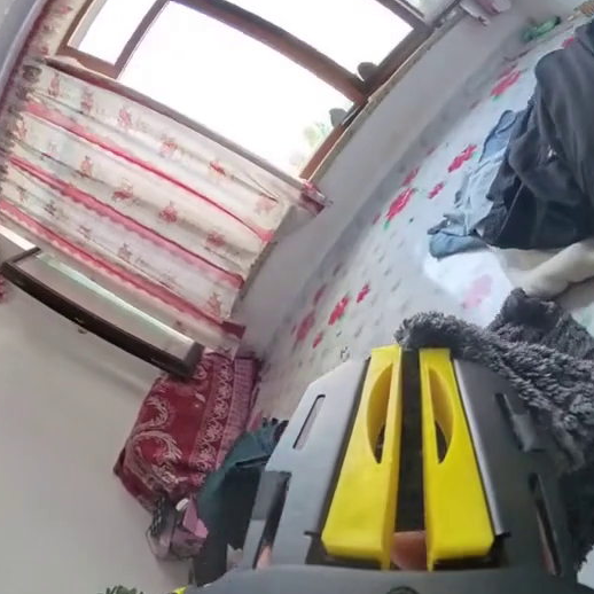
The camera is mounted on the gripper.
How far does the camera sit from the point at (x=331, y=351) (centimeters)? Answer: The point at (x=331, y=351) sits about 119.6 centimeters away.
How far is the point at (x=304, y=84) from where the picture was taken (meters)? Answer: It's roughly 1.844 meters from the lens.
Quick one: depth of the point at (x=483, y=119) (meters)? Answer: I'd say 1.140 meters.
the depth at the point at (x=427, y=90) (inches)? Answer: Maybe 61.1 inches.
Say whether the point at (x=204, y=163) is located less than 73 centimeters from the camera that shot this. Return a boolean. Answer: False
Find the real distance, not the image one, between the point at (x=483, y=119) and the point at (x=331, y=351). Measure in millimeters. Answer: About 1170 millimeters, straight-line.
